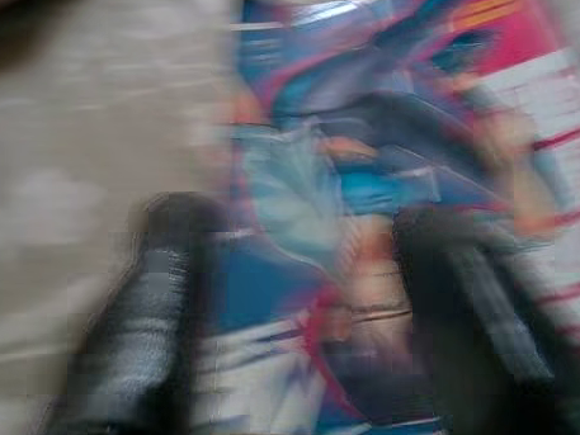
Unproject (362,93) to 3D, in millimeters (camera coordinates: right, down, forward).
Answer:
(36, -63, 257)

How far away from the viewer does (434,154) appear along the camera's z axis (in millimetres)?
235

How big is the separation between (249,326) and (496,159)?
0.141m

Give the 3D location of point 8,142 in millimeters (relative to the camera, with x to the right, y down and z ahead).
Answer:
(-127, -34, 221)

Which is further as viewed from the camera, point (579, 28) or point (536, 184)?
point (579, 28)

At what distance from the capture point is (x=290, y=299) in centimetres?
18.7

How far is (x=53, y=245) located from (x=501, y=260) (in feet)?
0.567

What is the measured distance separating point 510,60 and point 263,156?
15.6 centimetres

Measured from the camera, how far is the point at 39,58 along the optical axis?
0.254 metres

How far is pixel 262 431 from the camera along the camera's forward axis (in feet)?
0.525

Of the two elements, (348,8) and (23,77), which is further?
(348,8)

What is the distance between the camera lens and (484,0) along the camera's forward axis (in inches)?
12.36

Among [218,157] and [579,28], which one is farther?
[579,28]

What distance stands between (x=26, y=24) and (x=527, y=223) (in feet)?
0.893

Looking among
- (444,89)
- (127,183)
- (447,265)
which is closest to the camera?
(447,265)

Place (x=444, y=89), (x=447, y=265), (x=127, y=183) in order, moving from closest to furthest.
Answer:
(x=447, y=265) → (x=127, y=183) → (x=444, y=89)

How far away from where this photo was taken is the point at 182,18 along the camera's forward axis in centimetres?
28.5

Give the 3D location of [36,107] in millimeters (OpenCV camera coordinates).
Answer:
(-122, -53, 235)

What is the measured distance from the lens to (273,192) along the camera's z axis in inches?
8.53

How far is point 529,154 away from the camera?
0.240 meters

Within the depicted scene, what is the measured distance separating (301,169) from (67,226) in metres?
0.101

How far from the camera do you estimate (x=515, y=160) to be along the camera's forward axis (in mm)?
238
